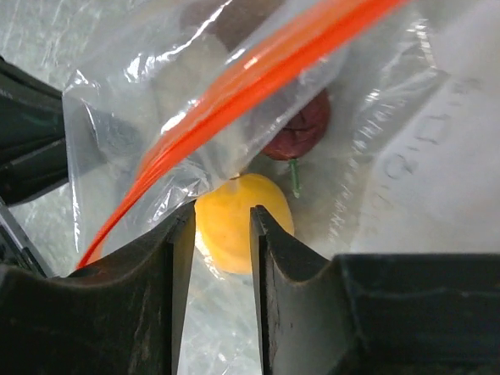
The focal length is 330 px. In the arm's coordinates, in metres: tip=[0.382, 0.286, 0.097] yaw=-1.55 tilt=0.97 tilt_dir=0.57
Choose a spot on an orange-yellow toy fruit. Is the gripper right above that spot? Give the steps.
Orange-yellow toy fruit: pixel (222, 209)
Where the gripper would land: (310, 183)
Offset right in the image ≈ -0.022 m
Offset up in the image ≈ -0.009 m
Image right, in the arm's axes = (cos(yaw), sin(yaw)) = (cos(-1.55), sin(-1.55)) = (0.021, -1.000)
Image up, in the arm's axes = (-sin(yaw), cos(yaw)) = (1.000, 0.021)
Move = offset right * image right + offset up * image up = -0.022 * (0.021, -1.000) + (-0.009) * (1.000, 0.021) = (-0.009, 0.022) m
Goal = tip + move = (0.382, 0.286) + (-0.009, 0.022) = (0.373, 0.308) m
Distance to move = sqrt((-0.009)^2 + 0.022^2) = 0.024 m
Lined up (within 0.02 m)? 0.024 >= 0.02, so no
